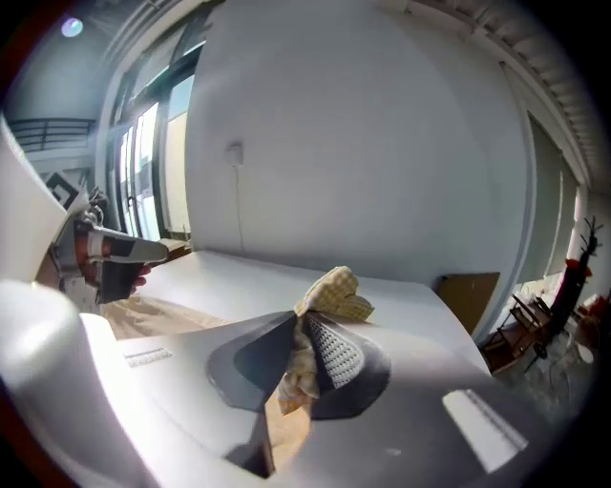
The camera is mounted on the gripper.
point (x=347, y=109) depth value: 46.4 cm
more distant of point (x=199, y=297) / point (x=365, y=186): point (x=365, y=186)
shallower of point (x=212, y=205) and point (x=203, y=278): point (x=203, y=278)
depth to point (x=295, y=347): 9.8 cm
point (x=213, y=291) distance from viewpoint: 42.1 cm
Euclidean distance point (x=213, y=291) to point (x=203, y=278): 10.9 cm
